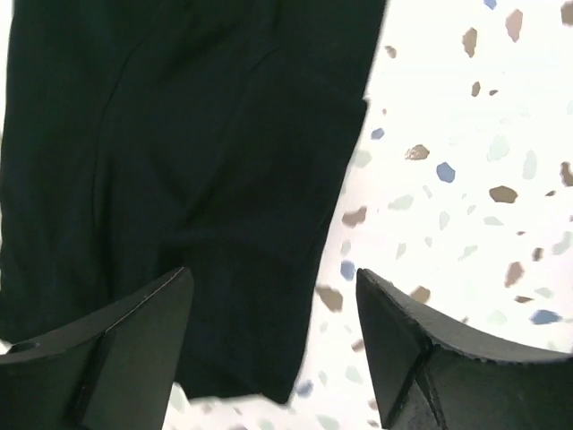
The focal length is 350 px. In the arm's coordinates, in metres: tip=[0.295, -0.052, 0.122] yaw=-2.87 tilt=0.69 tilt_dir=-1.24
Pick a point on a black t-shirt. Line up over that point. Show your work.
Black t-shirt: pixel (179, 143)
Spot straight below the gripper: (286, 229)
Offset right in the image ~ -0.076 m
Offset up in the image ~ 0.060 m
Image right, in the arm's axes = (cos(yaw), sin(yaw)) = (cos(-2.87), sin(-2.87)) = (-0.963, -0.268)
Image up, in the arm's axes = (-sin(yaw), cos(yaw)) = (0.268, -0.963)
Move = offset right * image right + offset up * image up = -0.076 * (-0.963, -0.268) + 0.060 * (0.268, -0.963) = (0.089, -0.037) m
New position = tip + move = (0.295, -0.052) + (0.089, -0.037) = (0.384, -0.089) m
Distance to move = sqrt(0.089**2 + (-0.037)**2) = 0.096 m
Lined up already (within 0.02 m)? 0.096 >= 0.02, so no
